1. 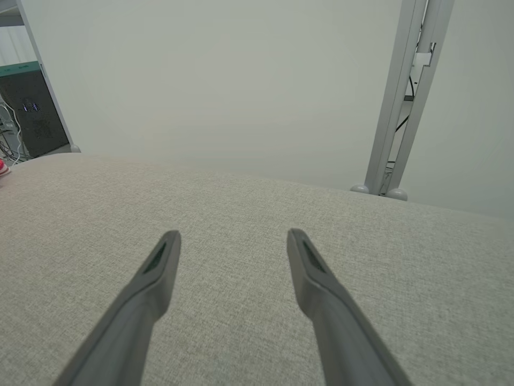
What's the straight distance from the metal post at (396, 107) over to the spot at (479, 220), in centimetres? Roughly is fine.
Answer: 31 centimeters.
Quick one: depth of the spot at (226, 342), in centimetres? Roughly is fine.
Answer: 14 centimeters.
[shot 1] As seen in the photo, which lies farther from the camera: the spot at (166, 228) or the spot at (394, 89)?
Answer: The spot at (394, 89).
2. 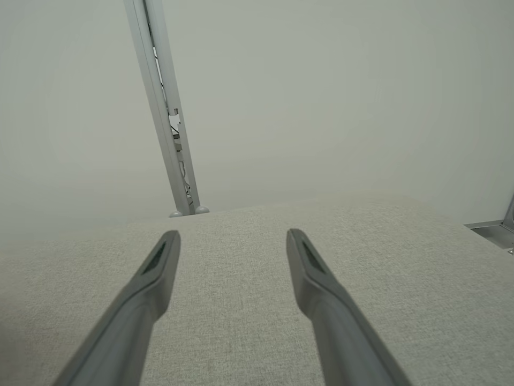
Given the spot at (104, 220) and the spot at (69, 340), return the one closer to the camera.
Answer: The spot at (69, 340).
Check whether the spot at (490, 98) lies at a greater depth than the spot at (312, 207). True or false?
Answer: True.
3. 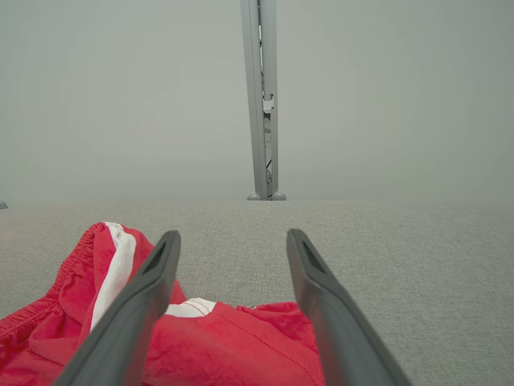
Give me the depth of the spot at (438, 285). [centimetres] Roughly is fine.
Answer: 27 centimeters.
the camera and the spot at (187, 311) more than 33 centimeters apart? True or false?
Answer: False.
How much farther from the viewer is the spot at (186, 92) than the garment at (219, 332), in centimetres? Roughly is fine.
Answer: 48 centimeters.
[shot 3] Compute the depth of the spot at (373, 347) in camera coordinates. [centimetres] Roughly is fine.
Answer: 6 centimeters.
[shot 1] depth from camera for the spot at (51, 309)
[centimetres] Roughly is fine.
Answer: 15 centimeters.
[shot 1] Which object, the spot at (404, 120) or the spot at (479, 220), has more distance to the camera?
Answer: The spot at (404, 120).
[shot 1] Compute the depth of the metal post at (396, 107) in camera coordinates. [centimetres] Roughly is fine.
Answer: 51 centimeters.
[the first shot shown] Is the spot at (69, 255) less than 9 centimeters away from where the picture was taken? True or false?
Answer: False.
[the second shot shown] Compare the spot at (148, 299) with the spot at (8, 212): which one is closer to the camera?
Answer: The spot at (148, 299).
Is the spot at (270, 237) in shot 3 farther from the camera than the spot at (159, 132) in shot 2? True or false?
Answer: False.
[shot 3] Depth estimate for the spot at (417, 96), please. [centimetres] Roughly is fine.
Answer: 63 centimeters.
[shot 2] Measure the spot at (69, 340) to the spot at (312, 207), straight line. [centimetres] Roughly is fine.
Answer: 34 centimeters.
